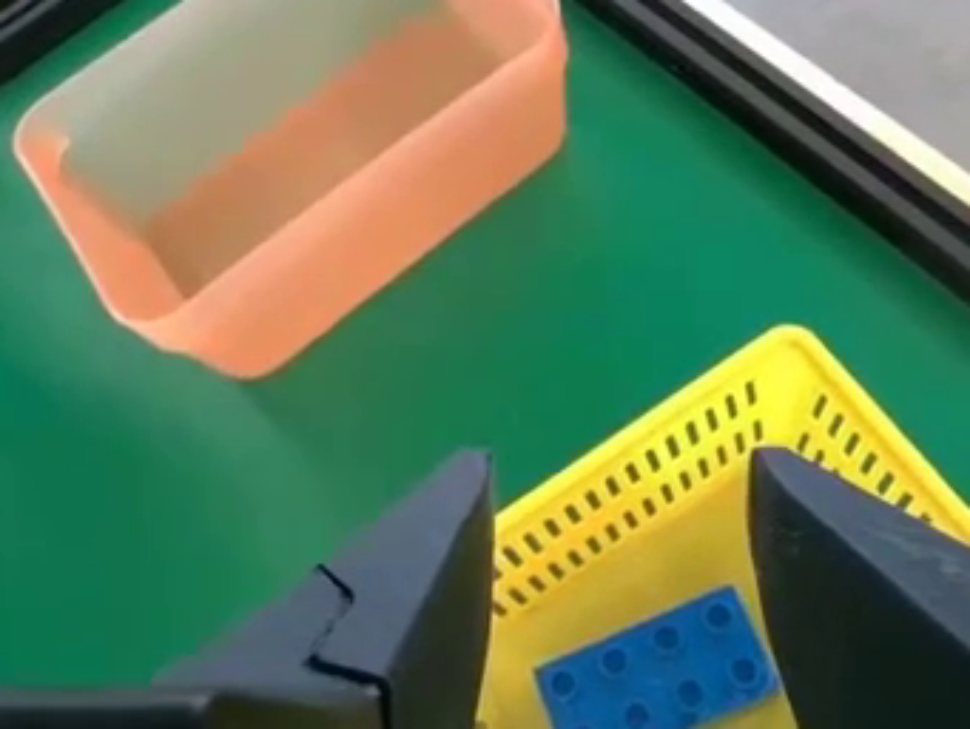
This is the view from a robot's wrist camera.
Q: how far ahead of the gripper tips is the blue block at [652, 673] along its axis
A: For the fingertips to be even with the blue block at [652, 673], the arm must advance 12 centimeters.
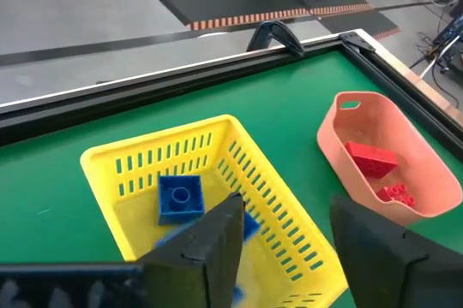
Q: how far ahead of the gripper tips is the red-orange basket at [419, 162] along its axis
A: For the fingertips to be even with the red-orange basket at [419, 162], the arm must advance 21 centimeters.
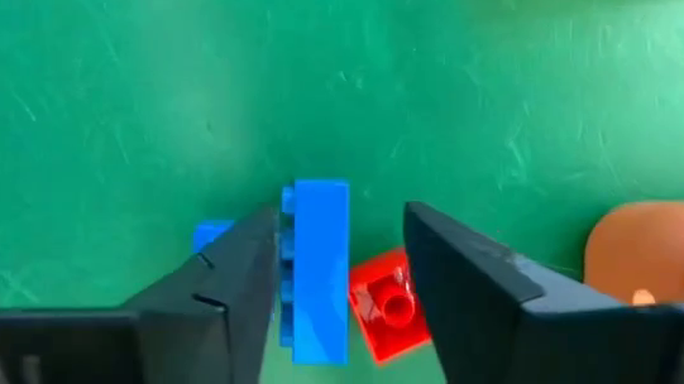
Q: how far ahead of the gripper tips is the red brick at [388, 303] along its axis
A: For the fingertips to be even with the red brick at [388, 303], the arm must advance 3 centimeters.
